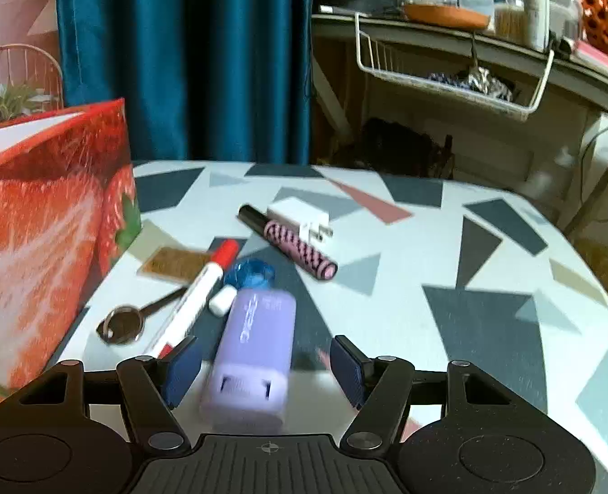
distance from camera to the blue curtain at (x=187, y=50)? Reply in plain English. -> Its depth is about 17.4 in.
distance from camera to the red-capped marker at (x=203, y=295)? Reply in plain English. -> Its depth is about 8.7 in.
distance from camera to the lilac power bank at (x=257, y=354)? Reply in plain English. -> Its depth is about 6.8 in.
distance from camera to point (x=359, y=189)? Reply in plain English. -> Its depth is about 16.8 in.
distance from camera to the white charger plug at (x=300, y=219)? Reply in plain English. -> Its depth is about 11.7 in.
distance from camera to the metal spoon at (x=124, y=324)? Reply in plain English. -> Its depth is about 7.8 in.
The gold card at (x=173, y=262) closer than point (x=206, y=174)? -> yes
Find the difference in distance from the camera, point (x=540, y=244) versus the pink striped tube at (x=298, y=247). Reply in plain English. -> 2.9 in.
